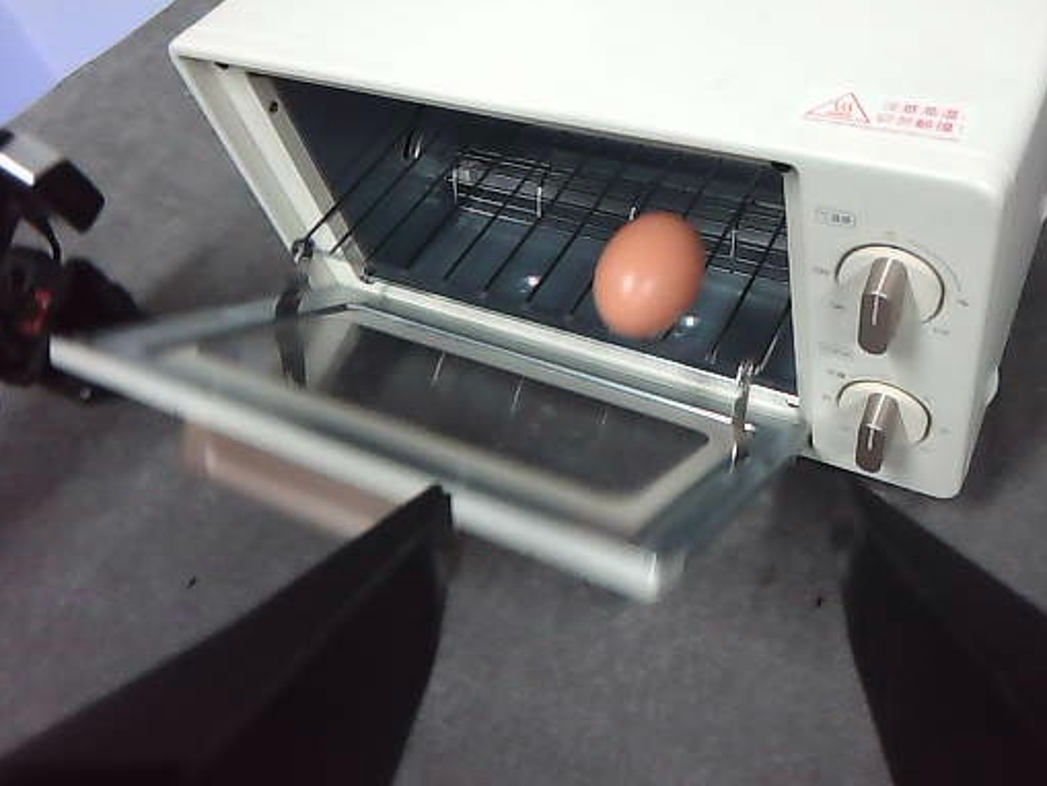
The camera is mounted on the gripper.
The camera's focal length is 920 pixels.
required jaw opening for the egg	6 cm.
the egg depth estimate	40 cm.
